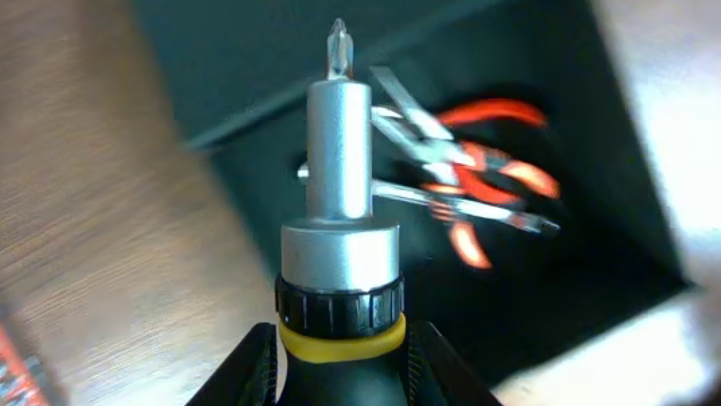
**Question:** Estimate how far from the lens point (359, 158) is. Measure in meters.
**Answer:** The depth is 0.082m.

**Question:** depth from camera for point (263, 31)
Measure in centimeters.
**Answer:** Point (263, 31) sits about 19.3cm away.

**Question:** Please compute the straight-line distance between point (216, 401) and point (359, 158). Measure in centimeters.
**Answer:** About 4.6cm, straight-line.

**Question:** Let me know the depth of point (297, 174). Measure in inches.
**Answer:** Estimated at 10.8in.

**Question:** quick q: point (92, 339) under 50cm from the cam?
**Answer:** Yep

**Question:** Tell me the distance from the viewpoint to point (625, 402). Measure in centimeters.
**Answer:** Point (625, 402) sits about 34.6cm away.

